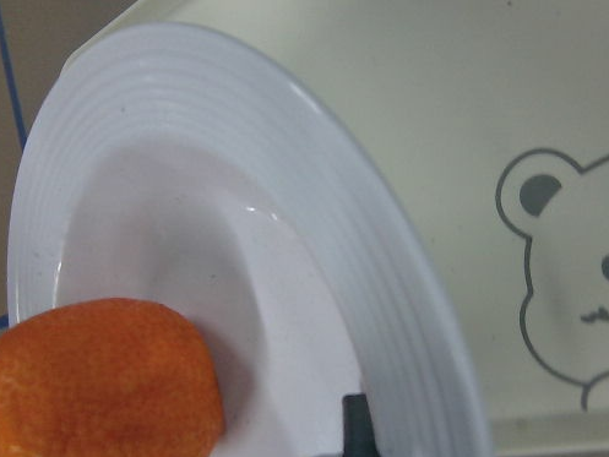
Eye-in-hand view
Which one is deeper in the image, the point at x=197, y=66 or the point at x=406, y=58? My answer is the point at x=406, y=58.
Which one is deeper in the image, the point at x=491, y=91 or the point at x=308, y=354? My answer is the point at x=491, y=91.
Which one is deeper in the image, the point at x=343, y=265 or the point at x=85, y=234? My answer is the point at x=85, y=234.
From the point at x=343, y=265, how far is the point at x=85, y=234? It comes to 0.115 m.
